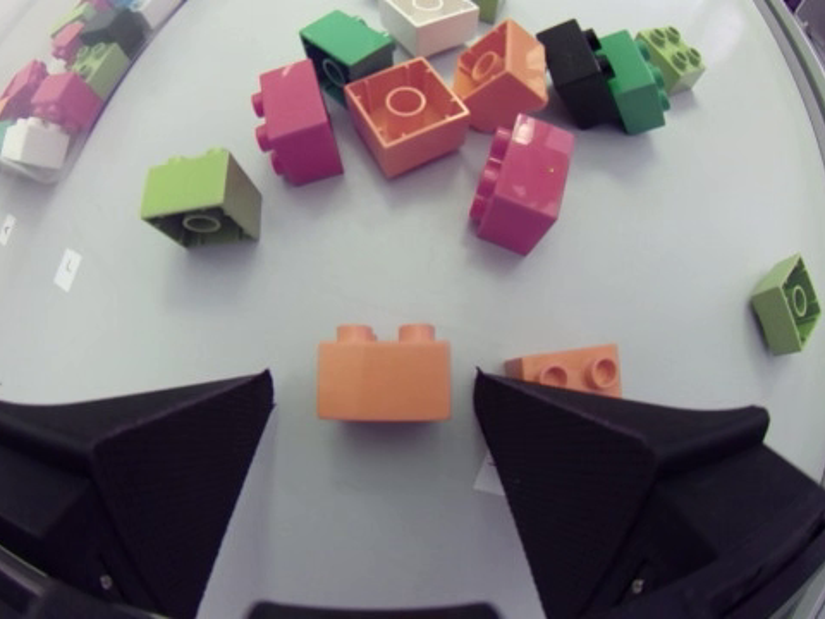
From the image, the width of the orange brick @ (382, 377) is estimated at 0.7 in.
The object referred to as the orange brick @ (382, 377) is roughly 1.2 in long.
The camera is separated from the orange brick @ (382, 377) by 3.5 in.
